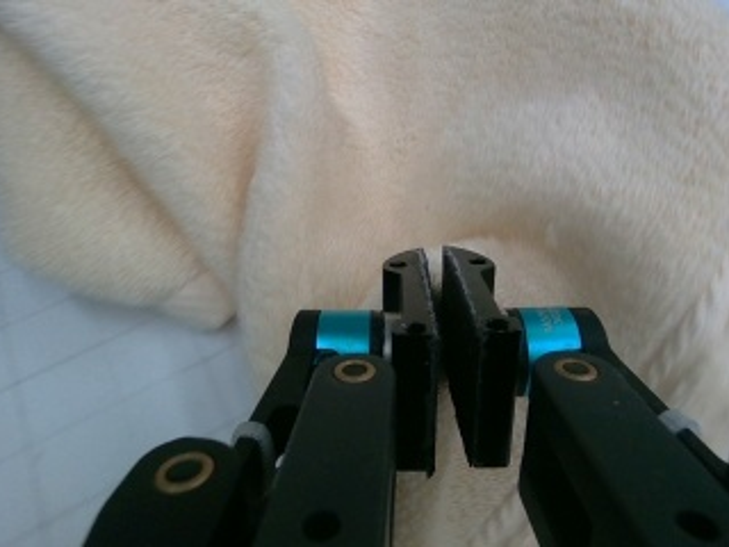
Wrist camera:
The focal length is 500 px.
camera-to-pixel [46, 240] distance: 5.5 inches
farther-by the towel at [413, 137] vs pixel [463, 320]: 2.4 inches
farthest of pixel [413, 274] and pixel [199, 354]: pixel [199, 354]
